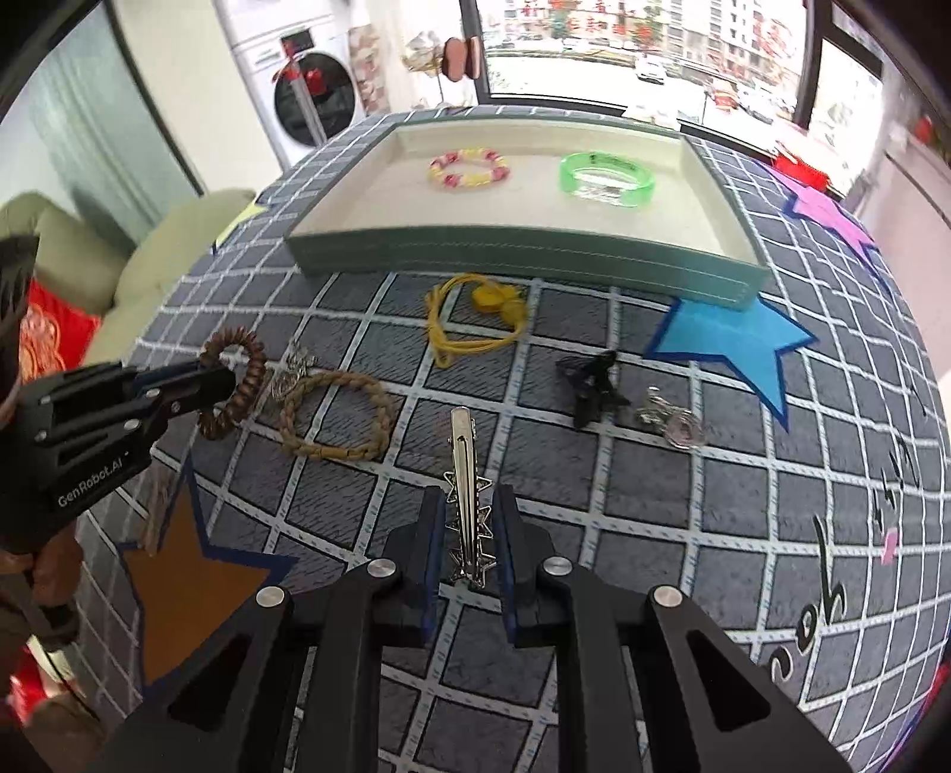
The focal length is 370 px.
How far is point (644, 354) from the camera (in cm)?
16.1
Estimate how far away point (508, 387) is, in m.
0.162
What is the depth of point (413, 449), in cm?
15.3
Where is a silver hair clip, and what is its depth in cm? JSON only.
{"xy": [474, 562], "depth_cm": 11.9}
